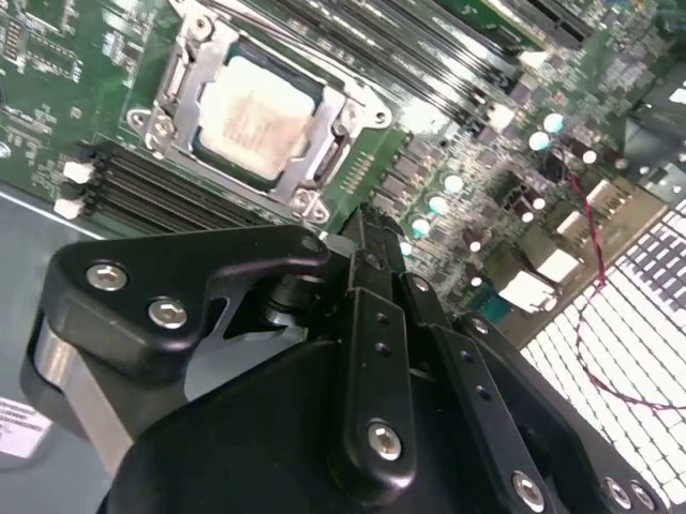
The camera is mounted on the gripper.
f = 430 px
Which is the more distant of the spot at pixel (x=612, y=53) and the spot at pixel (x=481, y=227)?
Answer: the spot at pixel (x=481, y=227)
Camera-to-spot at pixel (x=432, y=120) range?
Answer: 19.0 cm
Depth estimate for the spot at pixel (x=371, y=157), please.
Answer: 19.9 cm
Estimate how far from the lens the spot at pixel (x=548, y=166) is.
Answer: 19.1 cm
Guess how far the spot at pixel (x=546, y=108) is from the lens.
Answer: 18.7 cm
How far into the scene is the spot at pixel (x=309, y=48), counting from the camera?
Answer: 17.4 cm
